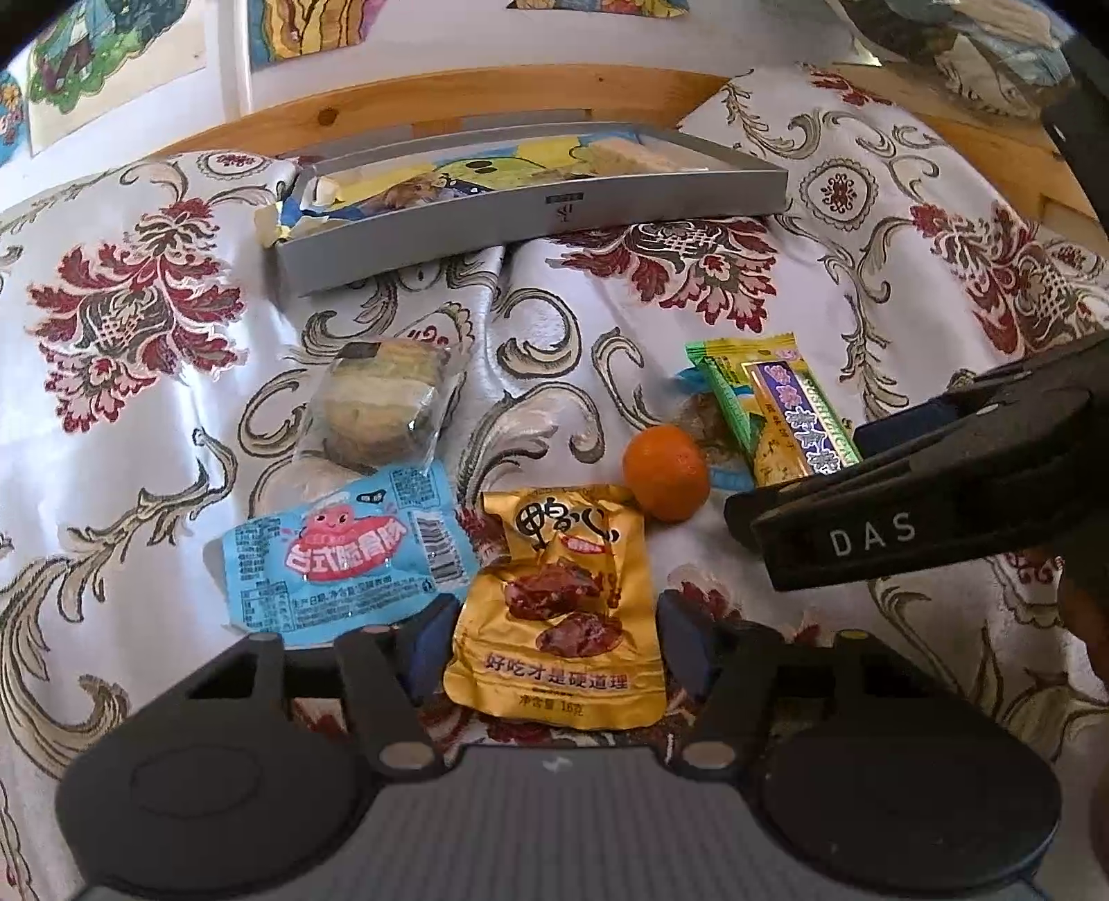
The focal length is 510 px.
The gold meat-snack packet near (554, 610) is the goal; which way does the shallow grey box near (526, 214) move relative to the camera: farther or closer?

Closer.

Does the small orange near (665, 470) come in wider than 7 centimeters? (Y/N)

N.

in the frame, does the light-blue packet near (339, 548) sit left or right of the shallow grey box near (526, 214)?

Left.

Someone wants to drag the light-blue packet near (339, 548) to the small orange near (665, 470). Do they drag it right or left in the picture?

Right.

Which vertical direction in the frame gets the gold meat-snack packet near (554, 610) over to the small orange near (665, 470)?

Up.

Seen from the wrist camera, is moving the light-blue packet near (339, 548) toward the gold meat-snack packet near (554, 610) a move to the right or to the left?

Right.

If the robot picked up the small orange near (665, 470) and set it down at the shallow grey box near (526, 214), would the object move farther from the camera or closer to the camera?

Farther.

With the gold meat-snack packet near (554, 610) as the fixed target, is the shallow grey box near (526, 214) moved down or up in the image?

Down.

